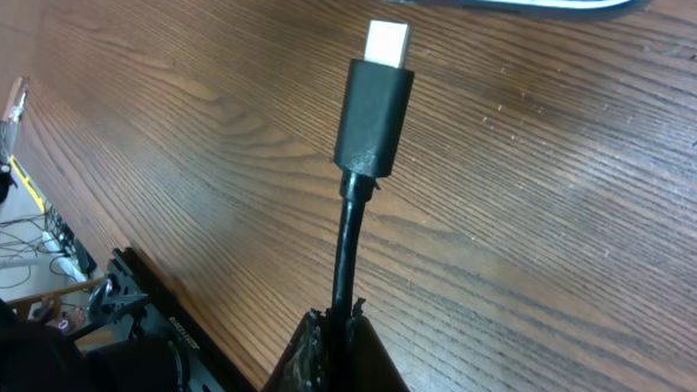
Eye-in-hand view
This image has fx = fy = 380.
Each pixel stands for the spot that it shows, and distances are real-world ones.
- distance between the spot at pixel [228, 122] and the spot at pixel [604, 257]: 12 inches
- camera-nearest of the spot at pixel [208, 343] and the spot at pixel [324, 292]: the spot at pixel [324, 292]
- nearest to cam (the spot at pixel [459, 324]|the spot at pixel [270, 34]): the spot at pixel [459, 324]
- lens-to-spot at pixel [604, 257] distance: 8 inches
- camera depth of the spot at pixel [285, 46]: 13 inches
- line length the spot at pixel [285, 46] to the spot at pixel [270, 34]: 1 inch
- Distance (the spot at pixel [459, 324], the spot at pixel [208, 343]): 9 inches
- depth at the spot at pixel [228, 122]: 14 inches
